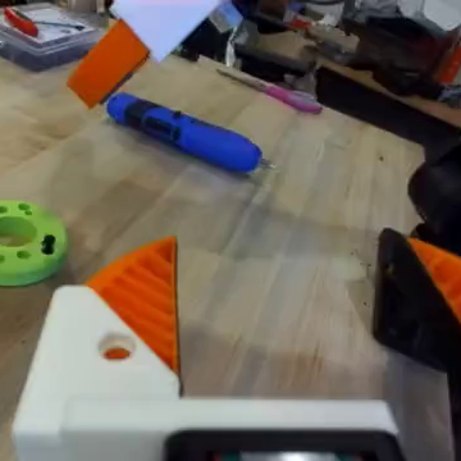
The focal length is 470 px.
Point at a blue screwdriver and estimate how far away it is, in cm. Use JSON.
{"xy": [208, 141], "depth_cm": 57.4}
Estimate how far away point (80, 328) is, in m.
0.114
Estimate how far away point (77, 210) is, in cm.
45.2
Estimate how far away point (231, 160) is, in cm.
57.6
